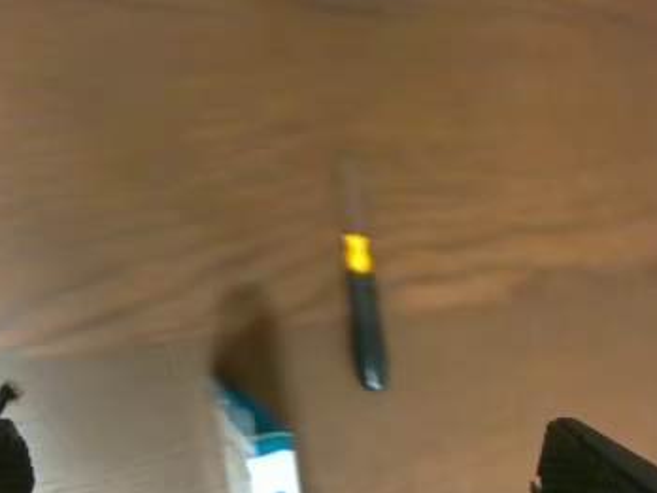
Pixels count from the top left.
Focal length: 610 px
The spot at (350,116) is how far from the camera in millimeters? 391
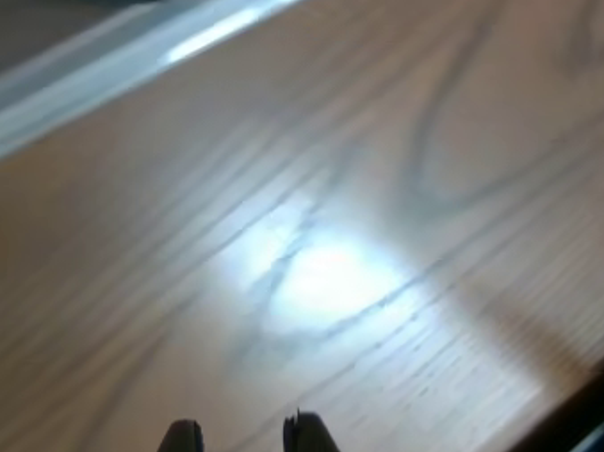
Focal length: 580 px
The spot at (342,230) is how far from the camera in millimeters? 249
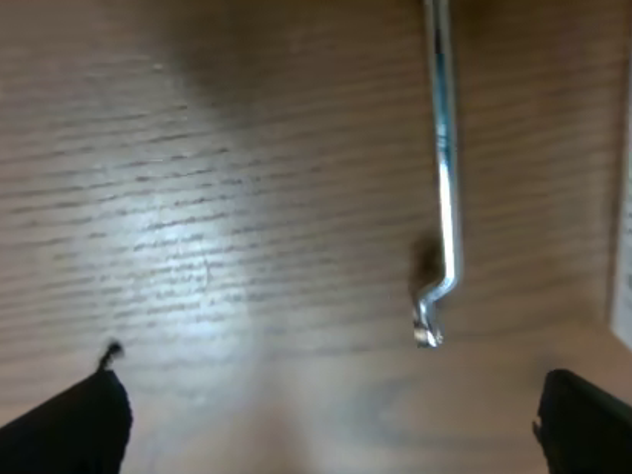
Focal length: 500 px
The spot at (298,244) is how far from the camera in millimeters? 161
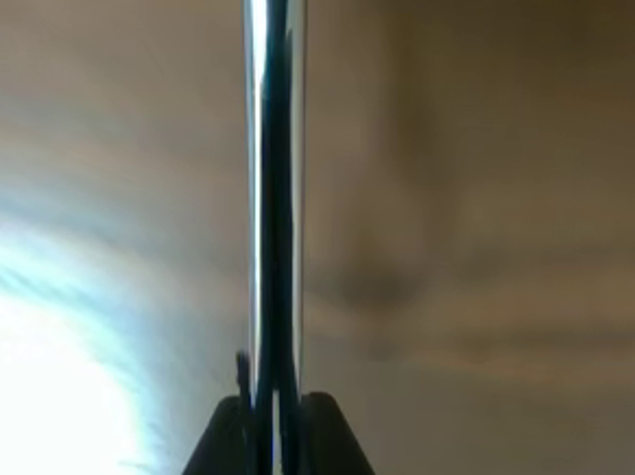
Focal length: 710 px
The spot at (334,88) is how far from the camera in millimeters? 180
